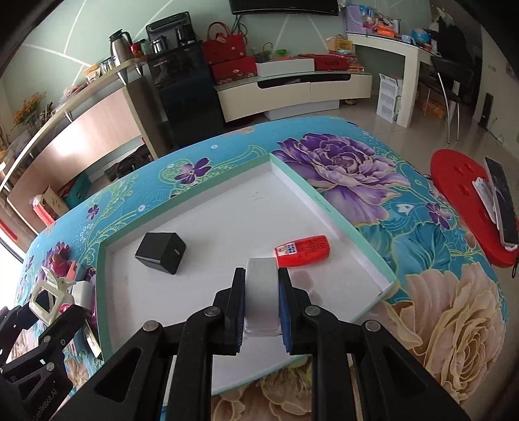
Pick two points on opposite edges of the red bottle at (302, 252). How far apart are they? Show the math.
Actual span ~ 2.5 cm
Opposite edges: (299, 239), (305, 264)
Span in the image = sqrt((305 - 299)**2 + (264 - 239)**2) = 26 px
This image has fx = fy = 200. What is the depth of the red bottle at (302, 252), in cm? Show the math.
Distance from the camera = focal length * actual span / span in the image = 200 * 2.5 / 26 = 19.2 cm
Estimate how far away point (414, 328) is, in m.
0.123
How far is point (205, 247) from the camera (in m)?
0.228
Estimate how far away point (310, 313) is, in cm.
7.5
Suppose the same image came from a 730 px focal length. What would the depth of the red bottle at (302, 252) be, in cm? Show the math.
Distance from the camera = focal length * actual span / span in the image = 730 * 2.5 / 26 = 70.2 cm
